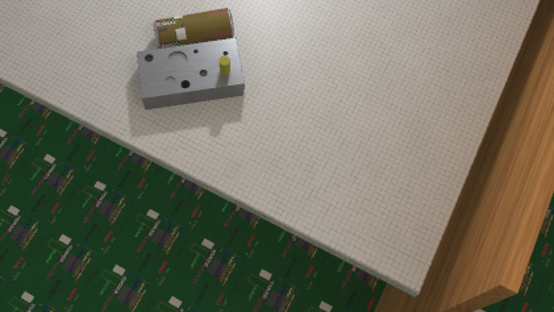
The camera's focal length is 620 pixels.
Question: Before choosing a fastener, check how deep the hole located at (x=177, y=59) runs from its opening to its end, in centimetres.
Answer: 0.4

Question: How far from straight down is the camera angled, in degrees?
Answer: 22

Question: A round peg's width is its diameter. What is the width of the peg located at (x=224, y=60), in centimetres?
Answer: 1.8

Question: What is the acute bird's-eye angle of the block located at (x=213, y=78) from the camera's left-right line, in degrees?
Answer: 11

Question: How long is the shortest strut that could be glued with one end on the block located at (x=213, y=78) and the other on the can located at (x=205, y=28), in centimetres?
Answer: 0.9

